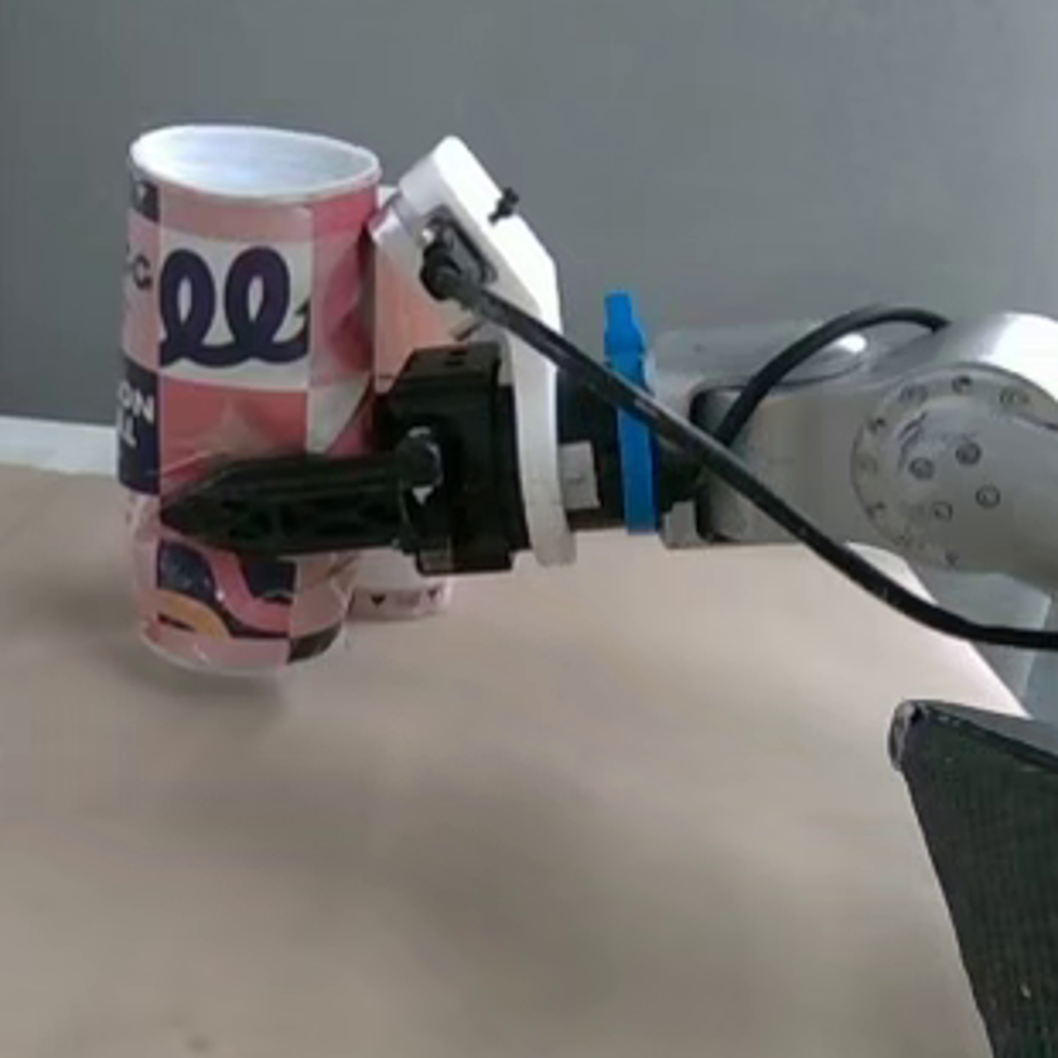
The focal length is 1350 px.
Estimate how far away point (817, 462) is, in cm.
34.8
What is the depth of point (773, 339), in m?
0.366
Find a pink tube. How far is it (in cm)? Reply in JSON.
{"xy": [250, 387], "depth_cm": 38.1}
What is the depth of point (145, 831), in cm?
35.1
